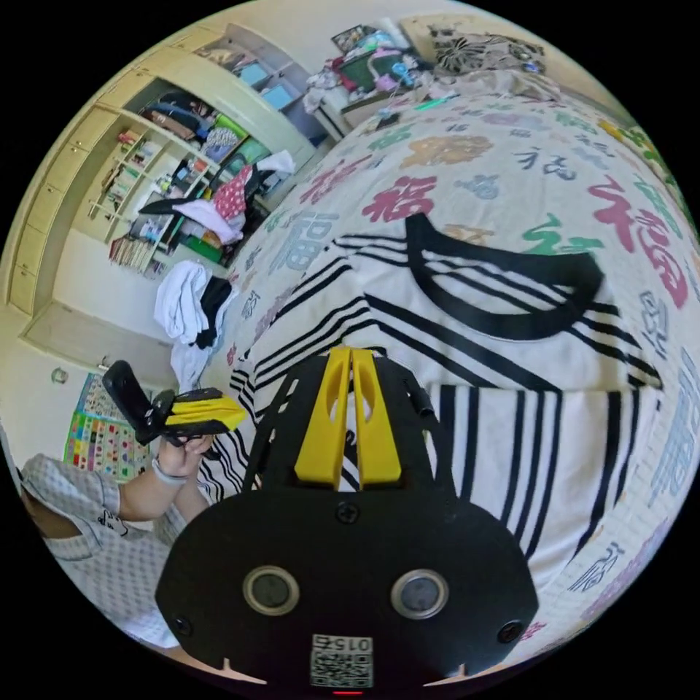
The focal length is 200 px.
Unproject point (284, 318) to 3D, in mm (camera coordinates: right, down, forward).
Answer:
(-116, -71, 348)

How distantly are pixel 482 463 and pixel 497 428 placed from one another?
3.4 centimetres

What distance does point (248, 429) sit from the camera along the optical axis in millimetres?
326

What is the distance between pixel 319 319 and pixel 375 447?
25.7 centimetres

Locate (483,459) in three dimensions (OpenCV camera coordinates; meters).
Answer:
(0.117, 0.088, 0.146)

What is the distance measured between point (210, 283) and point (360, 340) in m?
0.518

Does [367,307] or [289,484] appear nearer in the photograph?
[289,484]

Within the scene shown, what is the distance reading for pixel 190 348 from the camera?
22.36 inches

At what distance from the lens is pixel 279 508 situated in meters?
0.045

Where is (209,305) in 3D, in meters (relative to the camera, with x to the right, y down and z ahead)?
(-0.410, -0.154, 0.507)

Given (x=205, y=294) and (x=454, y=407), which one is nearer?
(x=454, y=407)

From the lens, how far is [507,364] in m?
0.160

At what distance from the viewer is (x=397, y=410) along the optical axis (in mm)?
80

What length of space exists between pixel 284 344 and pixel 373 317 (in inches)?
6.30

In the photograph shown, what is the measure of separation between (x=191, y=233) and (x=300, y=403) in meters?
2.956

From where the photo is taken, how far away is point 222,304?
1.759 ft

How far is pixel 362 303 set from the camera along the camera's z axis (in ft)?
0.888

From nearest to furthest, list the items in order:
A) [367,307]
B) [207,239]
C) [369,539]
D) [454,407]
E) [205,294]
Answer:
[369,539], [454,407], [367,307], [205,294], [207,239]

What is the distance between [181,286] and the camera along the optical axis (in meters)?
0.430

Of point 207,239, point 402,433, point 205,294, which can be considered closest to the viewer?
point 402,433

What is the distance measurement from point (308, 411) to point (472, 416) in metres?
0.156

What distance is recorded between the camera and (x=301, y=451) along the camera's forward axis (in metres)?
0.066

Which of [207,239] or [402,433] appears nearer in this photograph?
[402,433]
